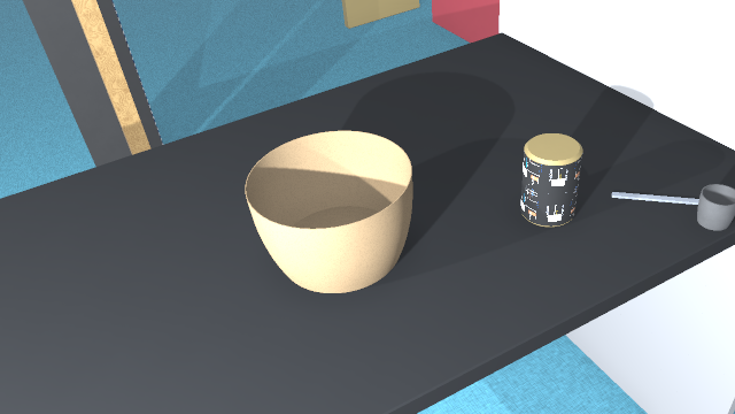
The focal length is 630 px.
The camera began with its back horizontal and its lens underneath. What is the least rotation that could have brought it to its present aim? 52°
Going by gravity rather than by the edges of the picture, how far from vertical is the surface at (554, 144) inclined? 90°
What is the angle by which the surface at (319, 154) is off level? 86°
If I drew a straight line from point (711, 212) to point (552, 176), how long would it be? 21.0 cm
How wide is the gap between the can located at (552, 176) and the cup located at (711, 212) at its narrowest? 15.3 cm
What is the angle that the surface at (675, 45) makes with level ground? 90°
